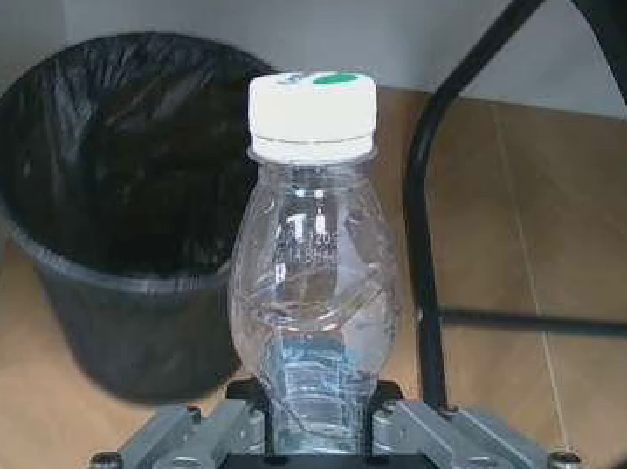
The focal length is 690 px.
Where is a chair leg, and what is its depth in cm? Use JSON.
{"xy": [430, 347], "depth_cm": 69.6}
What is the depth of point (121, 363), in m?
0.55
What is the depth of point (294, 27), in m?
0.90
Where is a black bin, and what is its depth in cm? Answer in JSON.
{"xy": [119, 176], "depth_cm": 64.0}
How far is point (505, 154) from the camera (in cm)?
91.4
